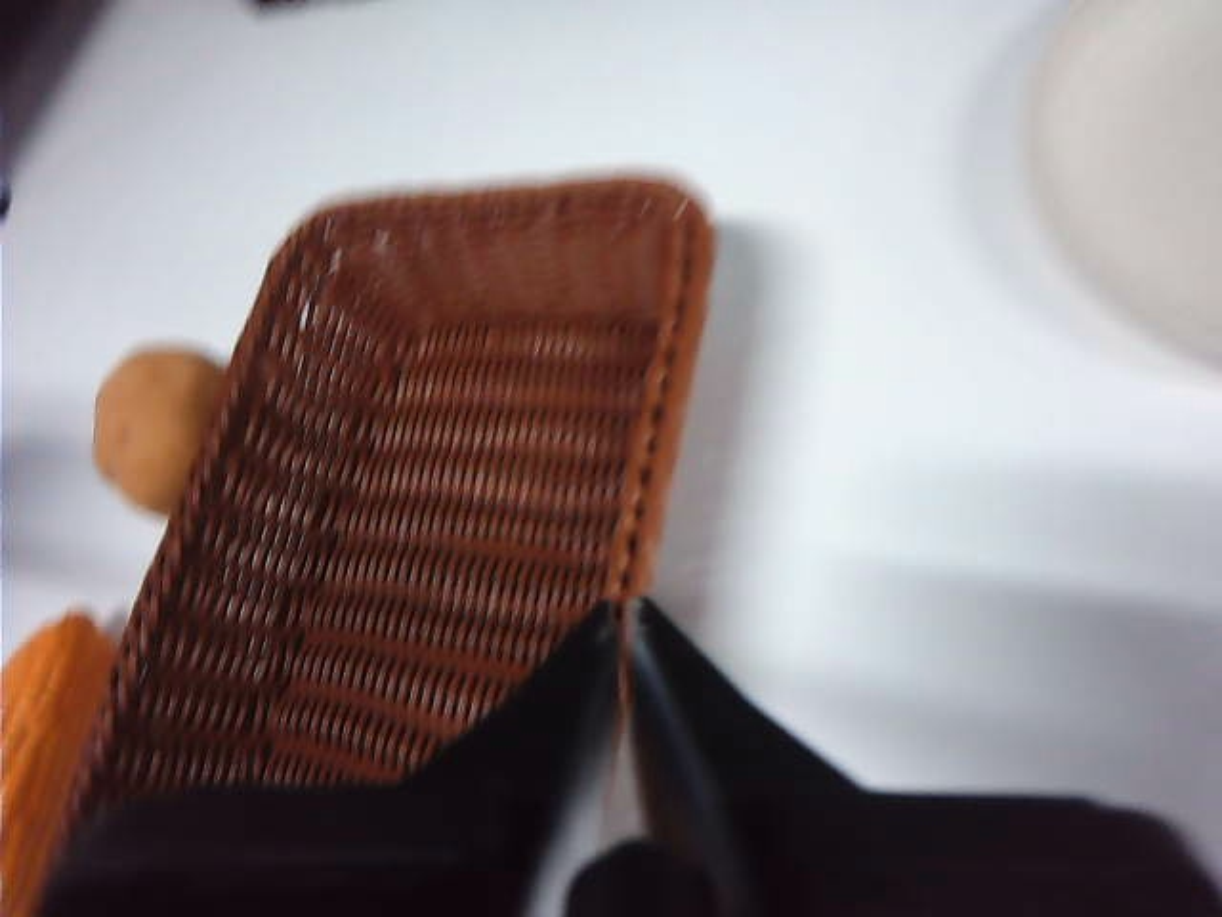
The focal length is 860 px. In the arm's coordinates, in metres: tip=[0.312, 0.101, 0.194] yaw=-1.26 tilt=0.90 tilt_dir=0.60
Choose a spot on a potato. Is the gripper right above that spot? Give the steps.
Potato: pixel (159, 425)
Going straight down, the gripper lands at: (797, 768)
Offset right in the image ≈ -0.234 m
Offset up in the image ≈ 0.131 m
Image right, in the arm's axes = (cos(yaw), sin(yaw)) = (cos(-1.26), sin(-1.26)) = (0.306, -0.952)
Image up, in the arm's axes = (-sin(yaw), cos(yaw)) = (0.952, 0.306)
Move = offset right · image right + offset up · image up = -0.234 · (0.306, -0.952) + 0.131 · (0.952, 0.306) = (0.053, 0.263) m
New position = tip + move = (0.312, 0.101) + (0.053, 0.263) = (0.365, 0.364) m
Distance to move = √(0.053² + 0.263²) = 0.268 m
Lined up (within 0.02 m)? 0.268 ≥ 0.02, so no
